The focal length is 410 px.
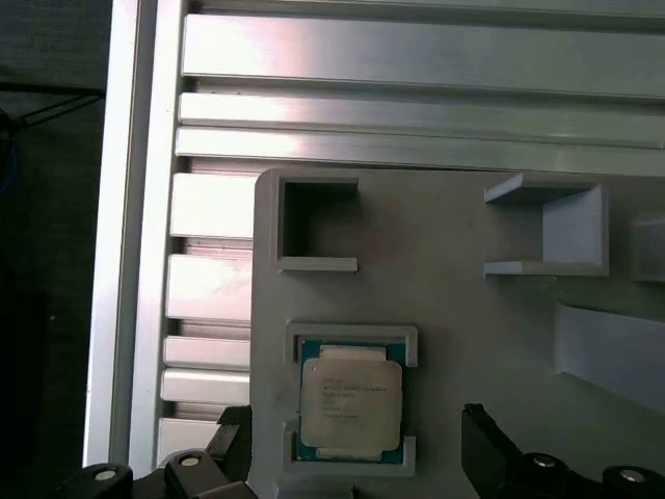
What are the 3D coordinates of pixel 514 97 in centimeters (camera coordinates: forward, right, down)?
(20.1, 9.1, -7.7)

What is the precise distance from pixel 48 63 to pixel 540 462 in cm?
139.9

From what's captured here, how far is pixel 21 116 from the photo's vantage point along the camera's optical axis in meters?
0.975

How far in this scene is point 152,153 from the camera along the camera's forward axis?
7.99 inches

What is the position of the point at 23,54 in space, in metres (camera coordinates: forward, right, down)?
(1.098, -0.826, -0.536)

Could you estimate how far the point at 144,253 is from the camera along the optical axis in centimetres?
20.2

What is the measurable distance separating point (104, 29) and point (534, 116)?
4.122ft

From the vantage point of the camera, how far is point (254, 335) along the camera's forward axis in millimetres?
192

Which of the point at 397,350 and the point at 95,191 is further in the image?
the point at 95,191

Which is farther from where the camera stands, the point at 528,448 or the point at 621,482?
the point at 528,448

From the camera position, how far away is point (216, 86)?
0.206m

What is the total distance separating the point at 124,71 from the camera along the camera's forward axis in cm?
20.4

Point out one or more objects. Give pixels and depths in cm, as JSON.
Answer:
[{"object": "cpu", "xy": [350, 397], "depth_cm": 17.5}, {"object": "grey holder", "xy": [468, 333], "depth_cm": 19.0}]

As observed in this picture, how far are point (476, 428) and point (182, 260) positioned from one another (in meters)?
0.148

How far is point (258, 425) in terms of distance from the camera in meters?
0.190

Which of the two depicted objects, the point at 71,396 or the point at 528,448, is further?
the point at 71,396

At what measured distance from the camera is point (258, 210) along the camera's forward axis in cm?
19.5

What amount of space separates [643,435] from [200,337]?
214mm
